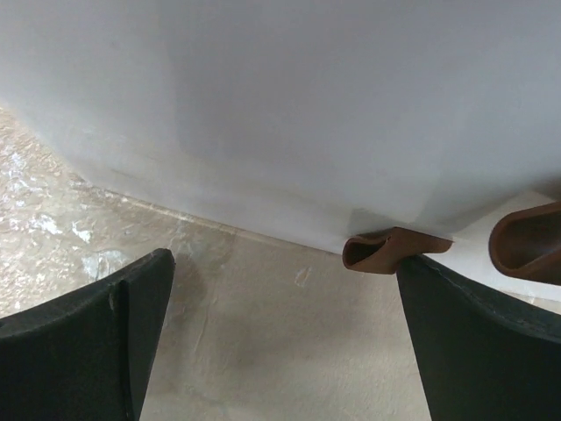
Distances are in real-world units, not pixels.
dist the spot at column 169, row 52 to the spot at column 88, row 260:
11 centimetres.
the spot at column 106, row 257 depth estimate:
16 centimetres.
nearer to lens (the spot at column 275, row 366 / the spot at column 456, row 343):
The spot at column 456, row 343.
the spot at column 1, row 194 to the spot at column 275, row 366 straight line:
13 centimetres.
further back: the spot at column 88, row 260 or the spot at column 169, row 52:
The spot at column 88, row 260.
